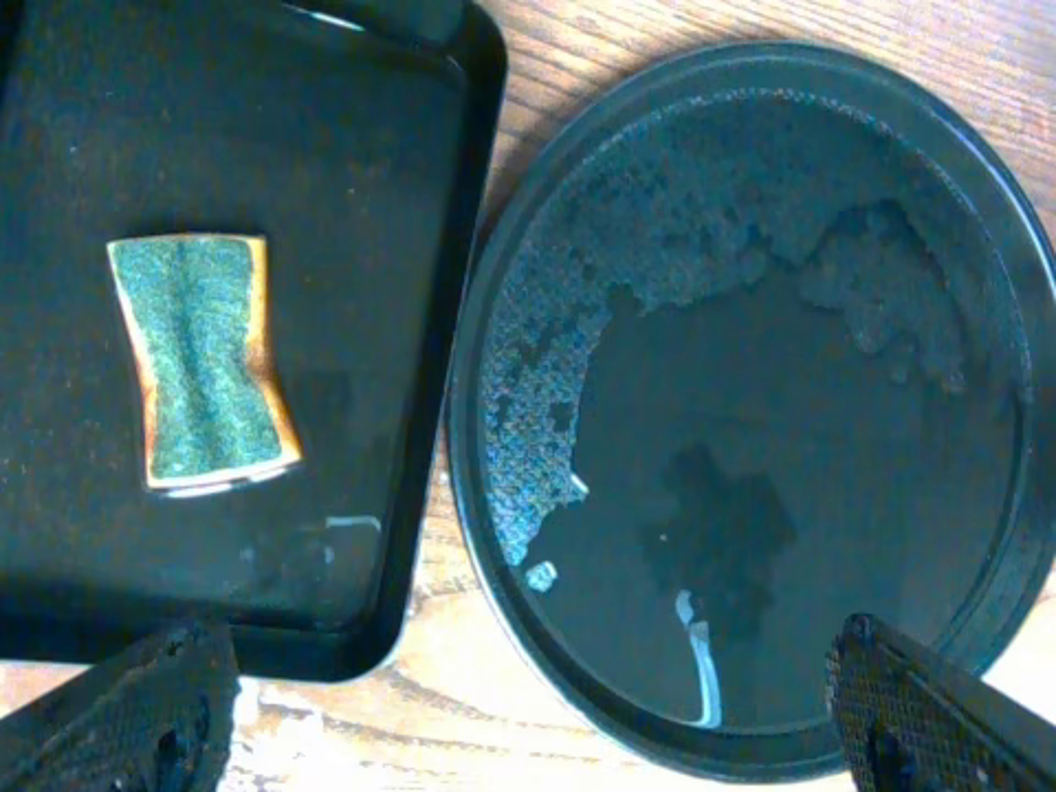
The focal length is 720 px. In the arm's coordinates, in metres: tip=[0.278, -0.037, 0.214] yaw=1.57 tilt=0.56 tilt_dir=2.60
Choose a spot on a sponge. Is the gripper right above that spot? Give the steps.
Sponge: at (192, 276)
Where the gripper would land: (369, 484)
Error right in the picture ~ -0.067 m
Error up in the picture ~ 0.080 m
Picture right, in the arm's axes = (cos(yaw), sin(yaw)) = (cos(1.57), sin(1.57)) = (0.001, 1.000)
Picture up, in the arm's axes = (-sin(yaw), cos(yaw)) = (-1.000, 0.001)
Move = error right * picture right + error up * picture up = -0.067 * (0.001, 1.000) + 0.080 * (-1.000, 0.001) = (-0.080, -0.067) m
Target = tip + move = (0.278, -0.037) + (-0.080, -0.067) = (0.198, -0.104) m
Distance to move = sqrt((-0.080)**2 + (-0.067)**2) = 0.104 m
Lined up (within 0.02 m)? 0.104 >= 0.02, so no
